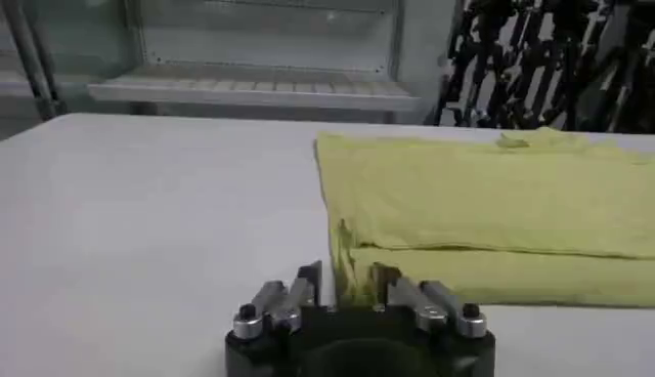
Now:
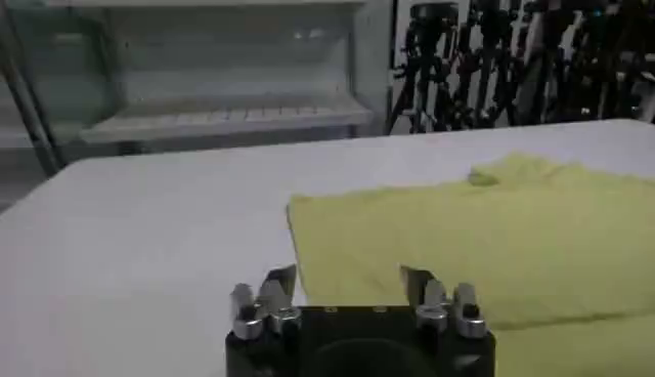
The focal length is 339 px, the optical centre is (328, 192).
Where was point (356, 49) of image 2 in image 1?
[405, 27]
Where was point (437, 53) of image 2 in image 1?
[498, 41]
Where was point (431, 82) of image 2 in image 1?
[489, 73]
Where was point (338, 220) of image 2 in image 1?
[405, 239]
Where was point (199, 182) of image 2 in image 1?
[210, 159]
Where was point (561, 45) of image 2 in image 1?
[645, 45]
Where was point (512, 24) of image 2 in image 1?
[589, 15]
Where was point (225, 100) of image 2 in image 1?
[252, 70]
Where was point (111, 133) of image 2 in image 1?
[121, 92]
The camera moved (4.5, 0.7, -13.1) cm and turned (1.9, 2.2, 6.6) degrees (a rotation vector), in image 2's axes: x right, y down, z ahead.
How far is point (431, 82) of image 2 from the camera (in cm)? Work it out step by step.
Same point in image 1: (489, 73)
Lens distortion: small
Without the rotation = (489, 73) rotated by (-1.9, -2.2, -6.6) degrees = (458, 71)
Disparity in x = 458 - 431 = 27 px
Pixels from centre = 458 - 328 = 130 px
Depth = (focal length * move right - pixels from centre * move ahead) / disparity = (339 * 4.5 - 130 * (-13.1)) / 27 = (1525.5 - (-1703)) / 27 = 3228.5 / 27 = 119.6 cm
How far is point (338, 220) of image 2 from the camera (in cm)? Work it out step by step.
Same point in image 1: (405, 239)
Lens distortion: small
Without the rotation = (405, 239) rotated by (-1.9, -2.2, -6.6) degrees = (397, 242)
Disparity in x = 397 - 338 = 59 px
Pixels from centre = 397 - 328 = 69 px
Depth = (focal length * move right - pixels from centre * move ahead) / disparity = (339 * 4.5 - 69 * (-13.1)) / 59 = (1525.5 - (-903.9)) / 59 = 2429.4 / 59 = 41.2 cm
